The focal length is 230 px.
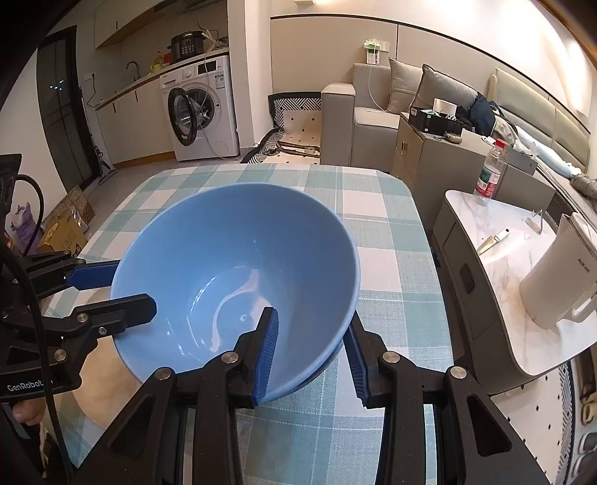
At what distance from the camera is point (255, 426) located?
6.52 inches

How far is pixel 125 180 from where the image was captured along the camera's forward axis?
1593 mm

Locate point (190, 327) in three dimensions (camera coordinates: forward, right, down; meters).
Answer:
(0.166, -0.099, 0.057)

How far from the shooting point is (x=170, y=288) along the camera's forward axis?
0.540ft

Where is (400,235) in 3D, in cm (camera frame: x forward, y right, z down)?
(33.4, 14.0, -3.5)

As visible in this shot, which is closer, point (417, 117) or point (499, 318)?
point (499, 318)

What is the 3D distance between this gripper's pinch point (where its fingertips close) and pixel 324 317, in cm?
1.2

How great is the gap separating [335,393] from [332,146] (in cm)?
132.6

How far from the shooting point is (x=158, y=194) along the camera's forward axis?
1.450 feet

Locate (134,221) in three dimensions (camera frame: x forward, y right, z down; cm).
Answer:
(37.8, -37.3, -7.9)

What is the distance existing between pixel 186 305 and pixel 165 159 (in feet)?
7.376

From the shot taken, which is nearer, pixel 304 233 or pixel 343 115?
pixel 304 233

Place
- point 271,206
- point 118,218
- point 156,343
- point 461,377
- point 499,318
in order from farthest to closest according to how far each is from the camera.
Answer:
point 118,218, point 499,318, point 271,206, point 156,343, point 461,377

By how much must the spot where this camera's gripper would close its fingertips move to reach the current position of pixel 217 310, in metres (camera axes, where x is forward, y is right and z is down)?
(0.055, -0.081, 0.009)

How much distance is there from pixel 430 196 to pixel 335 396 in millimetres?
760

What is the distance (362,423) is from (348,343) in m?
0.137

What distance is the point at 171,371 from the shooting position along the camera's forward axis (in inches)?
2.60

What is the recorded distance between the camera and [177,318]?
0.161m

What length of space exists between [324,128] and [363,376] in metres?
1.345

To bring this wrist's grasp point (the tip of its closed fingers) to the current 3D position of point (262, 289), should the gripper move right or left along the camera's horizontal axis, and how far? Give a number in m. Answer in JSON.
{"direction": "left", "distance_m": 0.042}

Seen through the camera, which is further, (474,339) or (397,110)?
(397,110)

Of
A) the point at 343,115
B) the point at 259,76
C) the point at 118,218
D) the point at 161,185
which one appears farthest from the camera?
the point at 259,76

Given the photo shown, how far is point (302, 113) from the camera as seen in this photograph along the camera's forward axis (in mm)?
1743

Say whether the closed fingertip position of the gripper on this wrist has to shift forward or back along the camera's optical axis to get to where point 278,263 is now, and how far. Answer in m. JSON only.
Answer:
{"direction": "forward", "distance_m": 0.062}

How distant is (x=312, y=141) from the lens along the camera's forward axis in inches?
69.98

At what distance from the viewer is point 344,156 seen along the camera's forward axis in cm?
128.3

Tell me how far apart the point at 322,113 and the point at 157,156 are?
169.6cm
